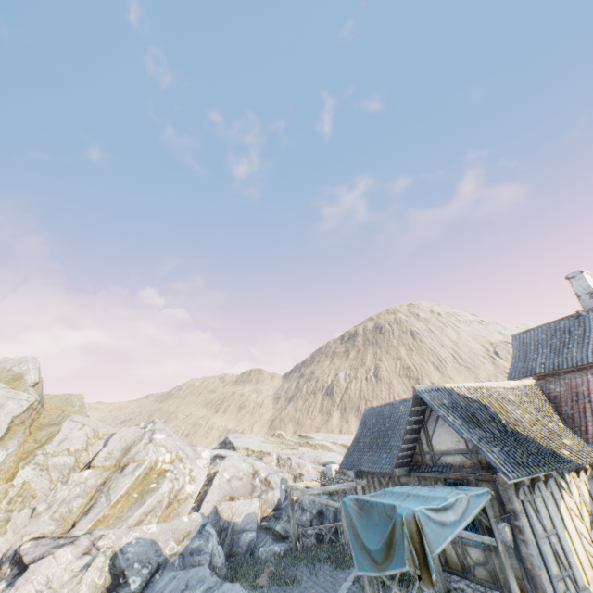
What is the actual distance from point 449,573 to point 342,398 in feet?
225

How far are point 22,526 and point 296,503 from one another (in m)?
13.7

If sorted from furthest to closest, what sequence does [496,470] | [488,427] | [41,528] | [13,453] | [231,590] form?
[13,453], [41,528], [231,590], [488,427], [496,470]

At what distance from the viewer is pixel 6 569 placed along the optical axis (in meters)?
12.5

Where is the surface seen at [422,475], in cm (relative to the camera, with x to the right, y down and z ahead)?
(490, 699, 1156)

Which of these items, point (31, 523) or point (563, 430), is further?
point (31, 523)

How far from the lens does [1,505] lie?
47.2 ft

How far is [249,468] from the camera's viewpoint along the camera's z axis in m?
21.3

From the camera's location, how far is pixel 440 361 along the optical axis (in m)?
76.1

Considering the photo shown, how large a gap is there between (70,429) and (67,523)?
6.69 m

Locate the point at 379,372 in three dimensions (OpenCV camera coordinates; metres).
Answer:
(22.15, 20.42, 79.19)

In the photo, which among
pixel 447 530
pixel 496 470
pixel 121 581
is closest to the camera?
pixel 447 530

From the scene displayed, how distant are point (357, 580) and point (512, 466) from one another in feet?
24.6

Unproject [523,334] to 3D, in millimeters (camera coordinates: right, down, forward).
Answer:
(15248, 2578, 19875)

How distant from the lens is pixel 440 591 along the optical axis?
9.55 m

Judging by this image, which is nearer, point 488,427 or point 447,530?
point 447,530

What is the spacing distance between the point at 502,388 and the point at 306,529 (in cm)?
1189

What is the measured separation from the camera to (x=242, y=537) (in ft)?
52.7

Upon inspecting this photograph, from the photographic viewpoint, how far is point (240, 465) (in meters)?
21.0

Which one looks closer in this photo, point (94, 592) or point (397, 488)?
point (397, 488)

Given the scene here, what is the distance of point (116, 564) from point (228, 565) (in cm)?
472

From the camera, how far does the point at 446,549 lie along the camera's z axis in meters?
10.4

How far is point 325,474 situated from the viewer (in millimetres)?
21656
